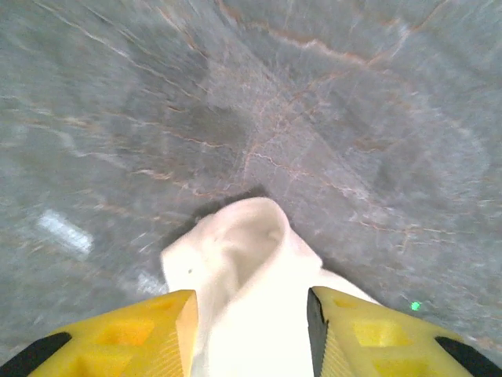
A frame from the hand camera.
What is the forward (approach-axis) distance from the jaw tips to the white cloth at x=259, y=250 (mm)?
54

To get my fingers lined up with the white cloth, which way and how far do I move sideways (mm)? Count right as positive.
4

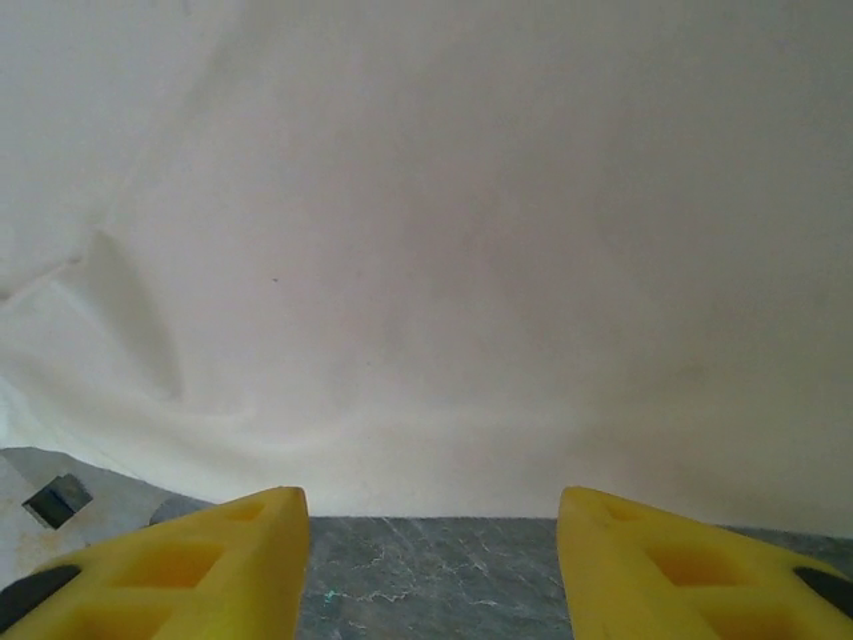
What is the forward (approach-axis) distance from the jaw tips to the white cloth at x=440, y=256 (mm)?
25

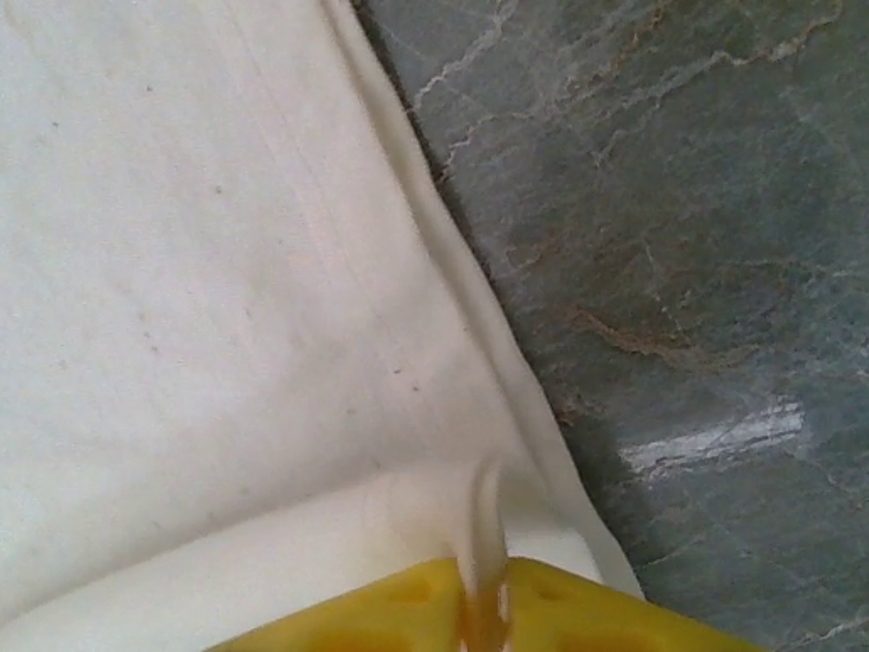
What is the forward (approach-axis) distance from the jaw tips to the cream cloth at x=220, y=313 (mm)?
52

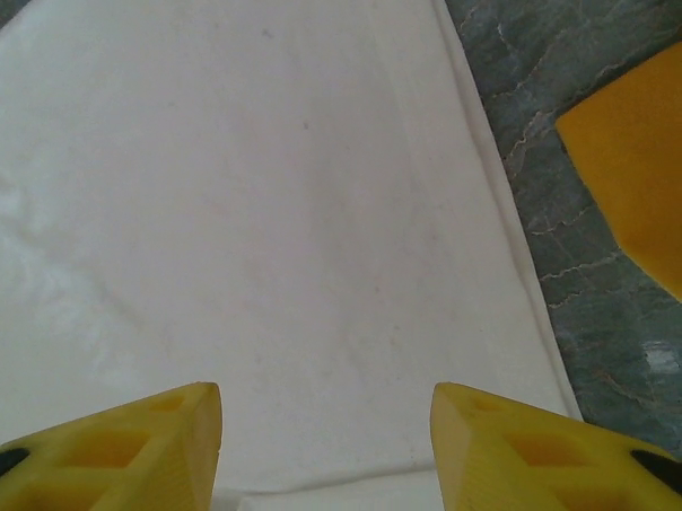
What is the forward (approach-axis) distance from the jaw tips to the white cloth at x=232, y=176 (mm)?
103

